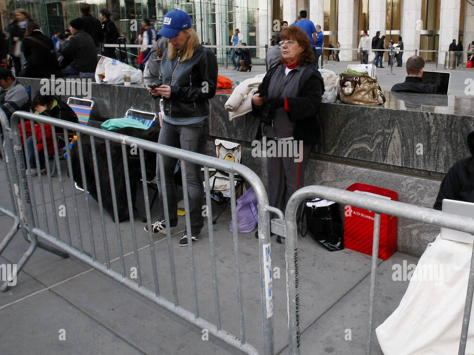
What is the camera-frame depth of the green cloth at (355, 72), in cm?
494.9
